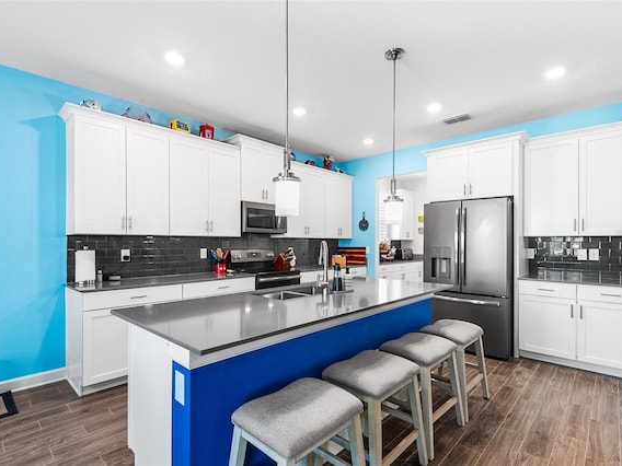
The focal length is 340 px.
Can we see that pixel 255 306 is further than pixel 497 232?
No

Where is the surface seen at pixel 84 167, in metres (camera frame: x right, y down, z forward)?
(-1.98, -0.57, 2.96)

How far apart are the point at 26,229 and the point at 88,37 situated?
5.53 ft

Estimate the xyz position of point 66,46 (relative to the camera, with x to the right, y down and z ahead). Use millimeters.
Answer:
(-1817, -1384, 2508)

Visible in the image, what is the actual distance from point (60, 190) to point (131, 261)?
921 mm

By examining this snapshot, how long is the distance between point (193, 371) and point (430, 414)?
148 cm

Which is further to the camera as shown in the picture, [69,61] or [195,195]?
[195,195]

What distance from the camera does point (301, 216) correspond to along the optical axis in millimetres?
5092

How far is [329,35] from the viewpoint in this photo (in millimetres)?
2408

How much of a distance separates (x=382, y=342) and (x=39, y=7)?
125 inches

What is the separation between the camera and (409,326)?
291cm

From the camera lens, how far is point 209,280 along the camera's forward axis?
140 inches

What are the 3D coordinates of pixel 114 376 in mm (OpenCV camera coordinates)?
(-1685, 1234, 2903)

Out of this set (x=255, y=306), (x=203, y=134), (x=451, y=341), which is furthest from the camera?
(x=203, y=134)

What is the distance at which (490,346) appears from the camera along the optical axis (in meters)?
3.82

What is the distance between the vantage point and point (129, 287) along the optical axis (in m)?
2.95

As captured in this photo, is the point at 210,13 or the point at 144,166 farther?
the point at 144,166

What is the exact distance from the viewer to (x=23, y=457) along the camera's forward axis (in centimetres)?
200

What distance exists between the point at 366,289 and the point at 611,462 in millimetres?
1723

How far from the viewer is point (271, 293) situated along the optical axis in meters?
2.48

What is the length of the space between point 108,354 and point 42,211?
1401 millimetres

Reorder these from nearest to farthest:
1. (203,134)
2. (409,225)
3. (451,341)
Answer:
1. (451,341)
2. (203,134)
3. (409,225)

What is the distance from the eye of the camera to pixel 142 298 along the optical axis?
10.0 ft
